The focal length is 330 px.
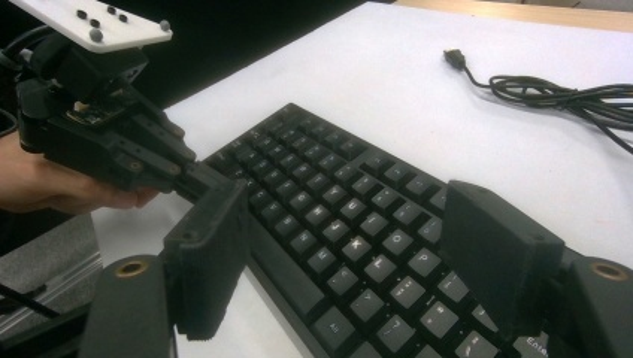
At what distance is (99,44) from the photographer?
0.17 m

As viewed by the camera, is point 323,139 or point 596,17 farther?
point 596,17

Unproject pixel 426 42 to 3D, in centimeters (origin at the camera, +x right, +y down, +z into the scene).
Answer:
(13.5, -16.7, 39.6)

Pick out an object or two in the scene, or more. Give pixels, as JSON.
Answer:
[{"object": "cable", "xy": [553, 93]}]

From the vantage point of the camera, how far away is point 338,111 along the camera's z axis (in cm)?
33.4

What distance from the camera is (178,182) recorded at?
0.706 ft

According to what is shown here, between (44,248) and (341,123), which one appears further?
(44,248)

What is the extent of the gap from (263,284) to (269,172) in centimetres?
9.5

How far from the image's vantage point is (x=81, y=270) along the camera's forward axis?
1.16 meters

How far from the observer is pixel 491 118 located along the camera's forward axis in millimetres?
271

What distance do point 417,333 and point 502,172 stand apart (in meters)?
0.14

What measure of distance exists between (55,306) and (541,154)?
1.40 m

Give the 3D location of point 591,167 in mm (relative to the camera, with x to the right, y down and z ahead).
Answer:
(183, -7, 214)

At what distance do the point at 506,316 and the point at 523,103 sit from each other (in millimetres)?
255

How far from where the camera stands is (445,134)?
0.887 ft

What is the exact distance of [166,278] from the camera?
0.214ft

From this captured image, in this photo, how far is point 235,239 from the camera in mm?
86

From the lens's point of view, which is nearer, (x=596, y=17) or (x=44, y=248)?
(x=596, y=17)
